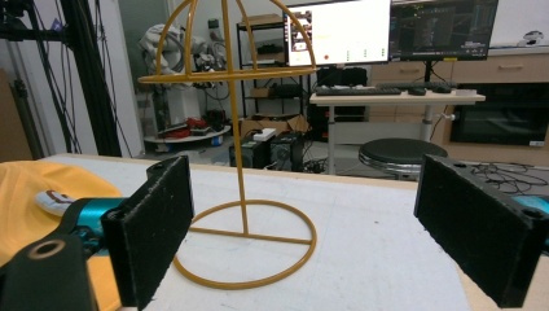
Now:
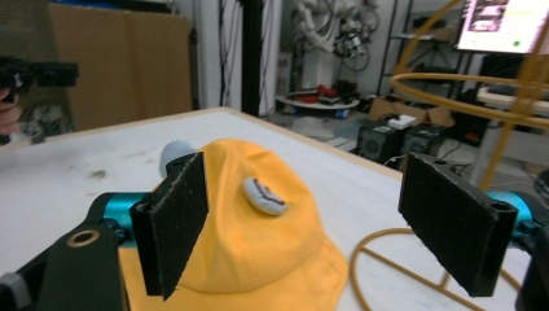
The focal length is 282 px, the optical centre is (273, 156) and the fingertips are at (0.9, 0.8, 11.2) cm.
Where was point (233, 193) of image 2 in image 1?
[23, 207]
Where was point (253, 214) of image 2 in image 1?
[48, 220]
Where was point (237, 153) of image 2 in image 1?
[27, 172]
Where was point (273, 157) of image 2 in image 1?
[78, 170]
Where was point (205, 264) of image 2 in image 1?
out of view
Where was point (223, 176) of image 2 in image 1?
[4, 193]
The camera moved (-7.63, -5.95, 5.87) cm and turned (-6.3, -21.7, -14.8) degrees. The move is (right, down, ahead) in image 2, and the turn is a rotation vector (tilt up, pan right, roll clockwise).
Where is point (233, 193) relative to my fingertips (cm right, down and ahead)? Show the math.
Same point in image 1: (23, 207)
Lens distortion: small
Without the rotation = (23, 207) rotated by (6.3, 21.7, 14.8) degrees = (171, 129)
Disparity in y = 129 - 193 = -64 px
Pixels from centre = 129 - 156 = -27 px
Depth = (focal length * move down - pixels from centre * move ahead) / disparity = (282 * (-5.95) - (-27) * 5.87) / (-64) = (-1677.9 - (-158.49)) / (-64) = -1519.41 / (-64) = 23.7 cm
Right of the camera = (x - centre x) * depth / focal length = (233 - 273) * 23.7 / 282 = -3.4 cm
Down from the camera = (y - centre y) * depth / focal length = (193 - 156) * 23.7 / 282 = 3.1 cm
From the fingertips = (right, down, depth) - fingertips = (-3.4, 3.1, 23.7) - (0.9, 0.8, 11.2) = (-4.3, 2.3, 12.5) cm
Between the fingers? no
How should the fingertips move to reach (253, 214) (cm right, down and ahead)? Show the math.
Same point in image 1: (48, 220)
Lens distortion: small
Without the rotation = (48, 220) rotated by (6.3, 21.7, 14.8) degrees = (185, 144)
Disparity in y = 144 - 214 = -70 px
Pixels from centre = 144 - 156 = -12 px
Depth = (focal length * move down - pixels from centre * move ahead) / disparity = (282 * (-5.95) - (-12) * 5.87) / (-70) = (-1677.9 - (-70.44)) / (-70) = -1607.46 / (-70) = 23.0 cm
Right of the camera = (x - centre x) * depth / focal length = (253 - 273) * 23.0 / 282 = -1.6 cm
Down from the camera = (y - centre y) * depth / focal length = (214 - 156) * 23.0 / 282 = 4.7 cm
From the fingertips = (right, down, depth) - fingertips = (-1.6, 4.7, 23.0) - (0.9, 0.8, 11.2) = (-2.5, 3.9, 11.8) cm
Between the fingers? no
